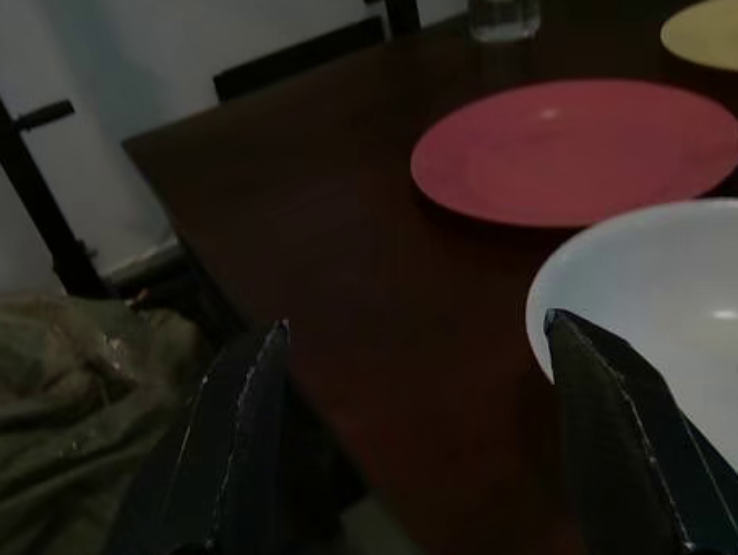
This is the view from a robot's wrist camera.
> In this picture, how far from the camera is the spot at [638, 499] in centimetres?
7.5
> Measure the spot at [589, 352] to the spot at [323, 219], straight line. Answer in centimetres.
36.3
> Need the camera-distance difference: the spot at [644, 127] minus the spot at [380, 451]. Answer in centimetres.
17.3
